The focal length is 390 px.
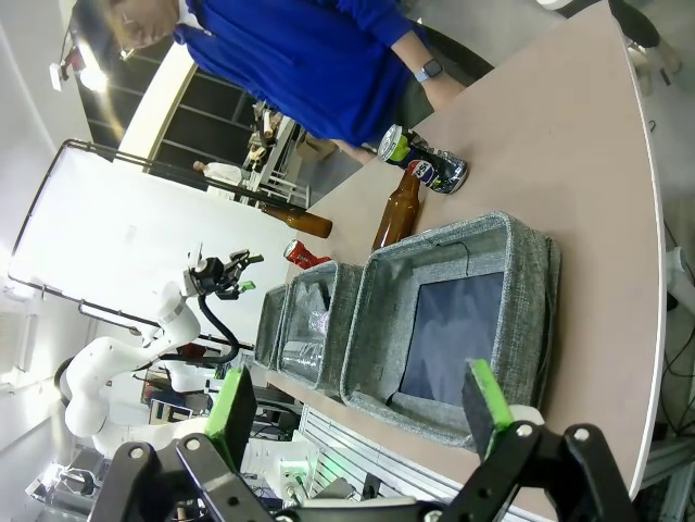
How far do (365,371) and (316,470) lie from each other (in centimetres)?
63.4

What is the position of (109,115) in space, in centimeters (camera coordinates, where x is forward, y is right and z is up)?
(371.0, -274.2, 175.5)

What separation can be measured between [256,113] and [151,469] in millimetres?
5063

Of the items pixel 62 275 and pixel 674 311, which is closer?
pixel 674 311

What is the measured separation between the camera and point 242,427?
0.120 metres

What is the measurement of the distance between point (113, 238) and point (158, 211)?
0.316 meters

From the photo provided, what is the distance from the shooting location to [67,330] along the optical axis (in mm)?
3733

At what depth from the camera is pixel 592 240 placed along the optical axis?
13.05 inches

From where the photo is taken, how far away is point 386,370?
1.850ft

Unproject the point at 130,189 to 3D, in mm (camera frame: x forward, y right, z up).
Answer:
(2073, -1293, 471)

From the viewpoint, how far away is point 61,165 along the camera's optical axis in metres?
1.859

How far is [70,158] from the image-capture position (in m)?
1.904

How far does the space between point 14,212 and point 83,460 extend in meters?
2.693

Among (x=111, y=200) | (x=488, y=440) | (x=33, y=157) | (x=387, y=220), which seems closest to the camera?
(x=488, y=440)

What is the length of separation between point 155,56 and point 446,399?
498.1 centimetres

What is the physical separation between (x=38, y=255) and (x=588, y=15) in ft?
7.858

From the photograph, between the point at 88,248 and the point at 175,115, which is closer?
the point at 88,248

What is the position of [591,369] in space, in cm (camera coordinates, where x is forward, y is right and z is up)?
(29.7, 21.6, -8.9)

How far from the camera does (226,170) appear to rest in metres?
4.719

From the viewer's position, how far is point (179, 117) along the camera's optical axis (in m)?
4.513

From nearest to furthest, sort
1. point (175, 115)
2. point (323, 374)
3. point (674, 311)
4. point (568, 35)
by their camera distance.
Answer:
point (568, 35), point (323, 374), point (674, 311), point (175, 115)

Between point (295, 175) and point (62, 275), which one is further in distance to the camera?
point (295, 175)

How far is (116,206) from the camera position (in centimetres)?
200.2
